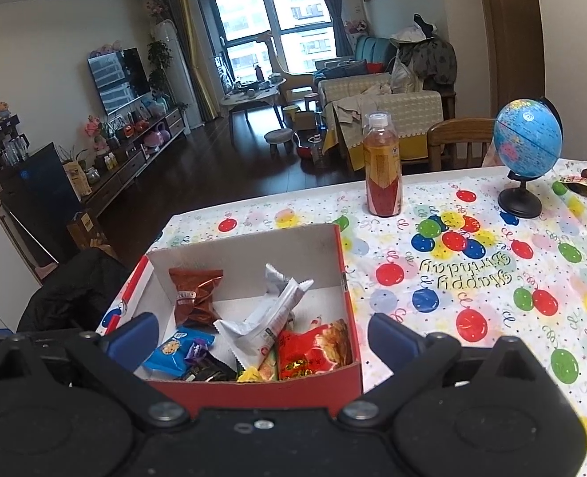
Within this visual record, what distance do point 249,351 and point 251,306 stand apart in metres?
0.13

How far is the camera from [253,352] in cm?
35.5

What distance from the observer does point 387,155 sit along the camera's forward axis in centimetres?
53.5

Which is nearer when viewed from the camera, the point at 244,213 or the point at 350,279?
the point at 350,279

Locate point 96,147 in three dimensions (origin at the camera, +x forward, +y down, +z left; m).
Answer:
(2.785, -0.918, 1.941)

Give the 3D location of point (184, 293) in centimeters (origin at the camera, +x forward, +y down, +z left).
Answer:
(42.6, 7.5, 14.6)

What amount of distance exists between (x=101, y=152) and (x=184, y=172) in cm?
89.8

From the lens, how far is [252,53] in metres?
4.44

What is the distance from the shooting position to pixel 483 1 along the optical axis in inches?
58.34

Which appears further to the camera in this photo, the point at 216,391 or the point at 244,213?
the point at 244,213

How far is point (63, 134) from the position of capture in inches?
92.75

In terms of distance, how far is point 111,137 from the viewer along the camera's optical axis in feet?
9.59

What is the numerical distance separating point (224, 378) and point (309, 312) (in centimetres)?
14.9

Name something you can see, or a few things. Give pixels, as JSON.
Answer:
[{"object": "wooden chair", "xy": [457, 143]}]

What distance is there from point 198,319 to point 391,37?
90.83 inches

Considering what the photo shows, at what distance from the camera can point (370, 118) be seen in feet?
1.71

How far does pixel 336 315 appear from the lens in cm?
43.9

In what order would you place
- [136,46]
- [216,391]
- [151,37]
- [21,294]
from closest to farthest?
[216,391] < [21,294] < [136,46] < [151,37]
